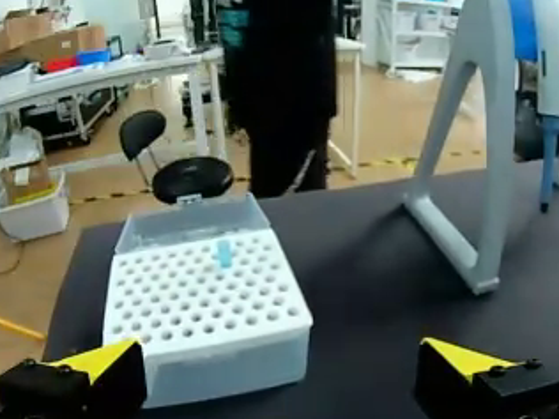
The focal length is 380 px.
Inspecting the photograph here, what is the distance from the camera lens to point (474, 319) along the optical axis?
0.935ft

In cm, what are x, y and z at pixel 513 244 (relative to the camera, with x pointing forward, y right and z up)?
(36.2, 26.3, -4.0)

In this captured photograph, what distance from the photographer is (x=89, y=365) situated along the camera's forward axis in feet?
0.272

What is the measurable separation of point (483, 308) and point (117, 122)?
11.361 ft

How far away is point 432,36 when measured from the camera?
4.108 metres

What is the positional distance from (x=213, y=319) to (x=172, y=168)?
132.4 cm

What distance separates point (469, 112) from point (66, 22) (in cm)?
470.5

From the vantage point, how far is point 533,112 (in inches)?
50.74

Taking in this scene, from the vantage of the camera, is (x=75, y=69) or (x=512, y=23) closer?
(x=512, y=23)

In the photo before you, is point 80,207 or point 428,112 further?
point 428,112

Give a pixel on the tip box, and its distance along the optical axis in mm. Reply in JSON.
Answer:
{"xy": [209, 315], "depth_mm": 222}

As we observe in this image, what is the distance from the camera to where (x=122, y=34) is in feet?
16.142

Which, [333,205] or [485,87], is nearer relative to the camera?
[485,87]

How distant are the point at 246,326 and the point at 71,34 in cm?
296.9

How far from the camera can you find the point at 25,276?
143.7 cm

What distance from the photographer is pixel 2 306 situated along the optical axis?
1.273 meters

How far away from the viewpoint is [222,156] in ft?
6.412

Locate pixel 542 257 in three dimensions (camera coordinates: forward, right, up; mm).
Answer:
(342, 292, -53)
